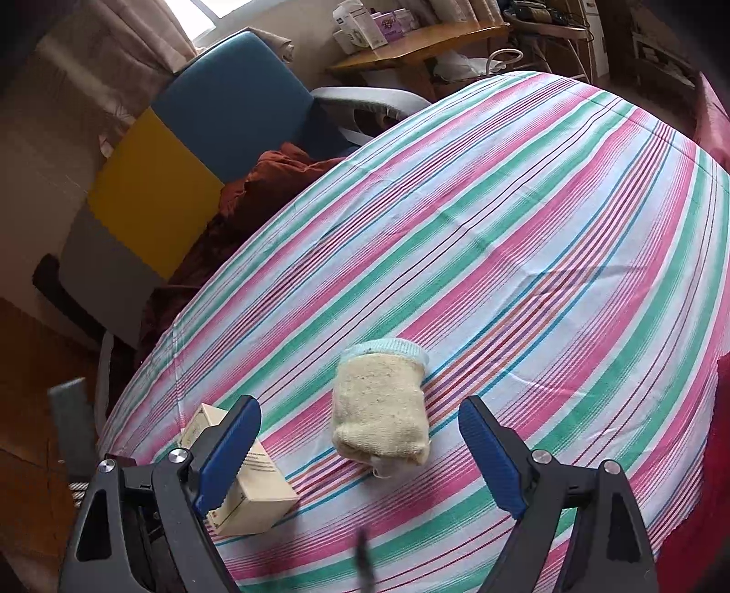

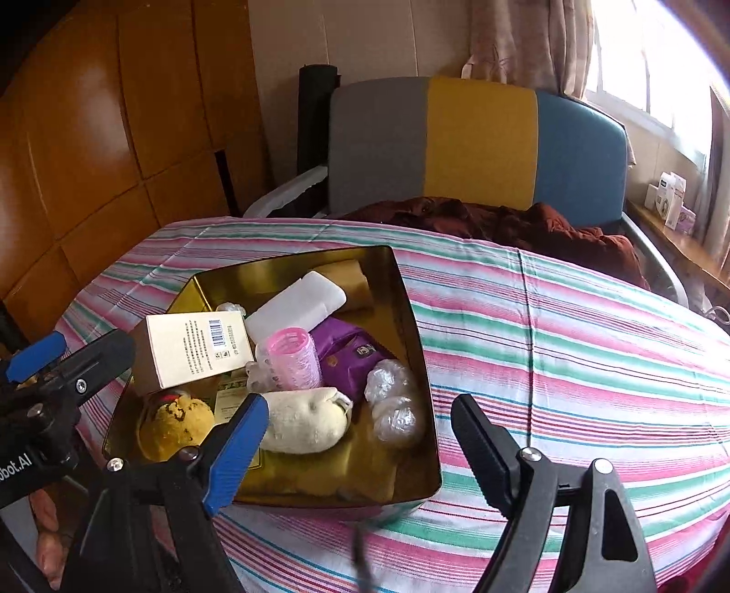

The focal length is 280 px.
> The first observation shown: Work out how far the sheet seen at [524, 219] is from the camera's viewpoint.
around 18.5 centimeters
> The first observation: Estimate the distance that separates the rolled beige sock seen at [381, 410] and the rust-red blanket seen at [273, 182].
around 35.2 centimeters
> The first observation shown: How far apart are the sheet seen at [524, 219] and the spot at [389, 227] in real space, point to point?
around 12.0 centimeters
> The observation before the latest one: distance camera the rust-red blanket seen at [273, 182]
around 35.6 centimeters
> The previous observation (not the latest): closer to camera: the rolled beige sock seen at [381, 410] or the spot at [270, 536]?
the rolled beige sock seen at [381, 410]
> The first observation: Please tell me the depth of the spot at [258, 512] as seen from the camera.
around 14.8 centimeters
